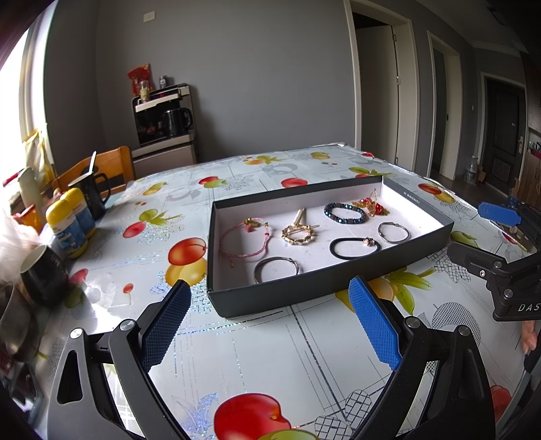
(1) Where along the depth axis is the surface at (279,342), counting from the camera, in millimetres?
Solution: 152 mm
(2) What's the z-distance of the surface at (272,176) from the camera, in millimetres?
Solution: 471 mm
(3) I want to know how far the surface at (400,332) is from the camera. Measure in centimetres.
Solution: 6.1 cm
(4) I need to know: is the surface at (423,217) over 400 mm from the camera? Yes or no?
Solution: No
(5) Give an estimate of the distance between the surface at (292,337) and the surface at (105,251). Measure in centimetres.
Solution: 33.4 cm
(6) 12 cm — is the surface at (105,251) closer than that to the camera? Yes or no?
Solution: No
